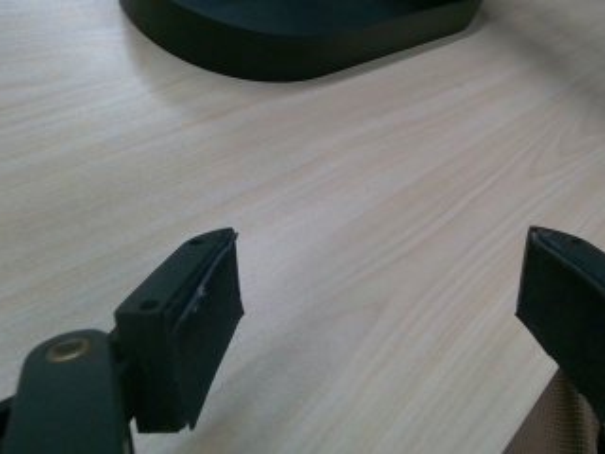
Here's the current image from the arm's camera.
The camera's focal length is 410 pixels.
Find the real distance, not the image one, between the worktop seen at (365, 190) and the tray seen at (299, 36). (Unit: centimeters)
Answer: 8.6 centimeters
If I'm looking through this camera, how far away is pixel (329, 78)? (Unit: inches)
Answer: 9.6 inches
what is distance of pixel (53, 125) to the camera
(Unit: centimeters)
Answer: 18.4 centimeters
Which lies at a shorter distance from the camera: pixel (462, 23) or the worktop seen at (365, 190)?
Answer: the worktop seen at (365, 190)
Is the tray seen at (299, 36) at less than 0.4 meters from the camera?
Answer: yes
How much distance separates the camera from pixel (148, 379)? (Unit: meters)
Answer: 0.071 meters
